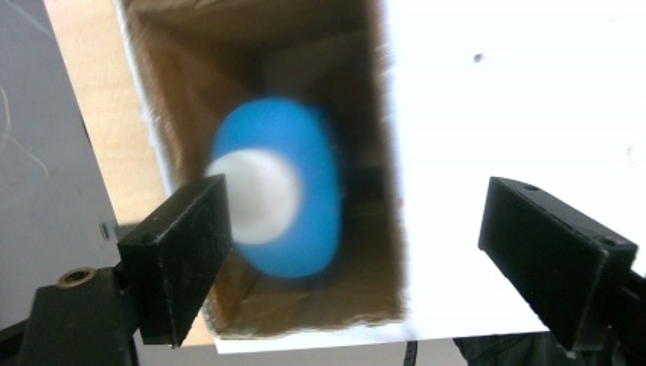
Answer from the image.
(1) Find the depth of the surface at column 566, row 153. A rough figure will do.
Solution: 11 in
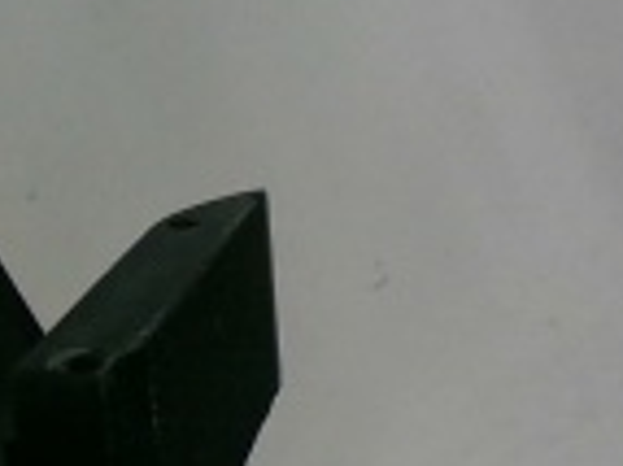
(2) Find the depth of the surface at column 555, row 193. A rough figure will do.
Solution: 11 in
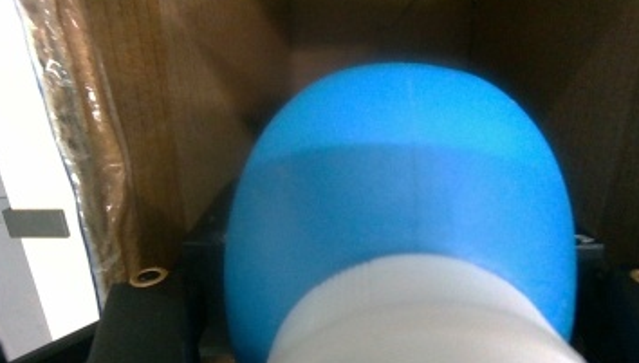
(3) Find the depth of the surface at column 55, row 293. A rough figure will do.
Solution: 12 in
